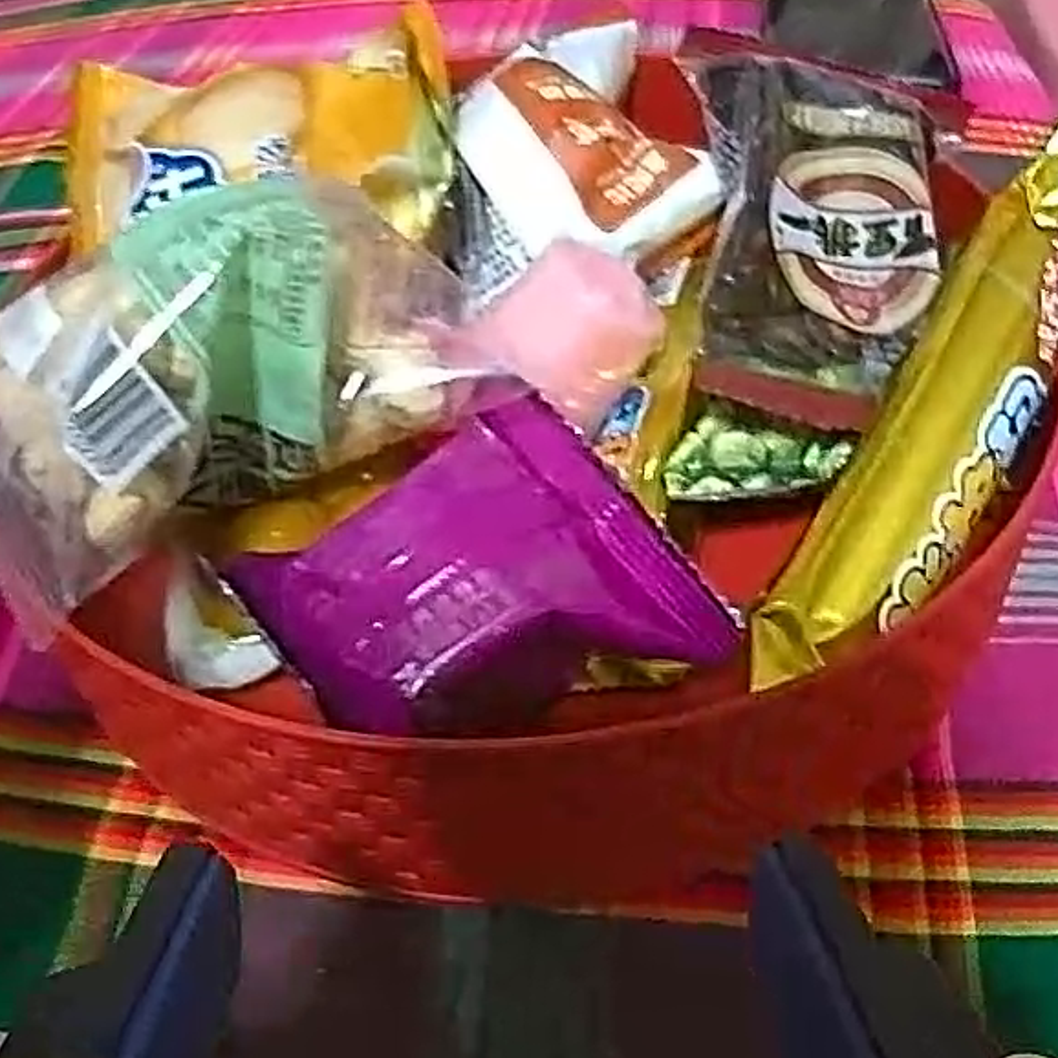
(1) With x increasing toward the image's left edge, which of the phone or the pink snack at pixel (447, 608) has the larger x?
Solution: the pink snack
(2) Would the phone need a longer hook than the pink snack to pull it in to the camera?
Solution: yes
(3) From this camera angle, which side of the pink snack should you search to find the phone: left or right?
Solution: right
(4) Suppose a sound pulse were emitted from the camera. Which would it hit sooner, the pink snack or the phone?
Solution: the pink snack
